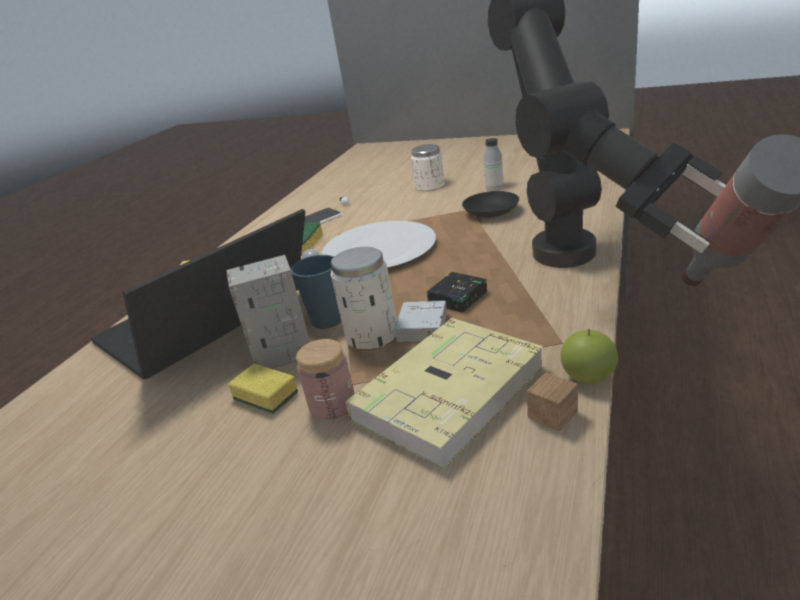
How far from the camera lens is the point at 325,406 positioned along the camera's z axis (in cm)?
79.3

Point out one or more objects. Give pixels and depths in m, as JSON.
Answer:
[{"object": "block", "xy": [552, 401], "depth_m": 0.709}, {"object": "box", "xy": [458, 291], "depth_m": 1.013}]

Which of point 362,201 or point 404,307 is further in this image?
point 362,201

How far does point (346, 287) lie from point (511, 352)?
264 millimetres

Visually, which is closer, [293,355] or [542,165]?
[293,355]

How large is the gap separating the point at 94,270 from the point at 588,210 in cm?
273.5

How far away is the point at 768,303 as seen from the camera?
6.400ft

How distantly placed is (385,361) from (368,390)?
12.0 centimetres

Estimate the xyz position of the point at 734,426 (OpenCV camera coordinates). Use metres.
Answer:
(0.863, 0.326, 1.504)

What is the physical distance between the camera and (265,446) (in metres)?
0.782

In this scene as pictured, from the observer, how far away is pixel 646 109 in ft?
14.052

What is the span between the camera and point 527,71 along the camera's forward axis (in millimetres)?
908

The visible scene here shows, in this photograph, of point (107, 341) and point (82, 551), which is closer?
point (82, 551)

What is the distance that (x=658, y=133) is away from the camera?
3.741 meters

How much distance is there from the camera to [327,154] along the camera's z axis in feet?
14.791

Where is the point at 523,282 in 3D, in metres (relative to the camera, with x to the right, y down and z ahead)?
(0.226, -0.032, 1.065)

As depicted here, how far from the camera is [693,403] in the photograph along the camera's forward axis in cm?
159.7

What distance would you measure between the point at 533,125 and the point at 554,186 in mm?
197
